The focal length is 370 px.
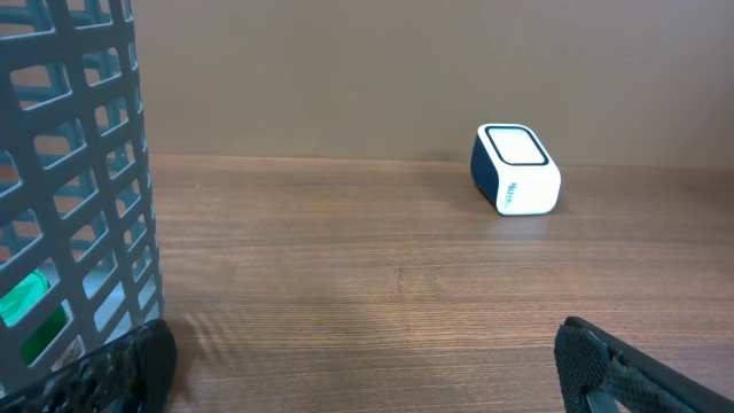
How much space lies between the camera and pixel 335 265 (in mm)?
388

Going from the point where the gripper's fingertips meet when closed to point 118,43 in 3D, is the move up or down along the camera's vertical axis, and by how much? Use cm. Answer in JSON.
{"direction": "up", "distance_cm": 11.4}

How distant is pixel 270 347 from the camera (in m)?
0.30

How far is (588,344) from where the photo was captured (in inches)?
3.18

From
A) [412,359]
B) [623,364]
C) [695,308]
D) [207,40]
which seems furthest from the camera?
[207,40]

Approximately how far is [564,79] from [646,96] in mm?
153

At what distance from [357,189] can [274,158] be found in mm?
165

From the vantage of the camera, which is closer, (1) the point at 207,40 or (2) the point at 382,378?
(2) the point at 382,378

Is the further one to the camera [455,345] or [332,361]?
[455,345]

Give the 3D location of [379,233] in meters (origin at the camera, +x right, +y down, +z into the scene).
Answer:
(0.013, 0.031, 0.444)

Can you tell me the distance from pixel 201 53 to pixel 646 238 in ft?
2.13

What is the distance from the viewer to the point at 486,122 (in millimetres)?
614

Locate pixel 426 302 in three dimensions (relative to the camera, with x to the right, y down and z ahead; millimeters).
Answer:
(54, 89, 350)

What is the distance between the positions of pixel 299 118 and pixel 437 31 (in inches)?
9.58

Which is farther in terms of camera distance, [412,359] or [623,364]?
[412,359]

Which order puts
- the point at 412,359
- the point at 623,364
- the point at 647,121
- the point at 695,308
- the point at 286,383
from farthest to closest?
the point at 647,121
the point at 695,308
the point at 412,359
the point at 286,383
the point at 623,364

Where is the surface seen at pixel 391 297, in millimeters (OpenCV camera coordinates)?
(22, 86, 353)

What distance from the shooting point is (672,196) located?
0.58 metres

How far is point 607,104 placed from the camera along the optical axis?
613mm

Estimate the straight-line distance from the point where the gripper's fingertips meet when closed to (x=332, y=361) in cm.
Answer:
21.3

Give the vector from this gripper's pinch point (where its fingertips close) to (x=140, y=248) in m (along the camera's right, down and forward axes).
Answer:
(-0.139, -0.008, 0.132)

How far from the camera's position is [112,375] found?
72 millimetres

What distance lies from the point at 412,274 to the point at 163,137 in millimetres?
460

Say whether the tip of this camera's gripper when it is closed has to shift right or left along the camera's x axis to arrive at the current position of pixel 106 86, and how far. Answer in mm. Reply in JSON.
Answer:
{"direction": "left", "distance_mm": 123}

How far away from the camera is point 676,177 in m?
0.65

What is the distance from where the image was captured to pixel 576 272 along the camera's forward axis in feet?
1.32

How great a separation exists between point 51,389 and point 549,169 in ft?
1.71
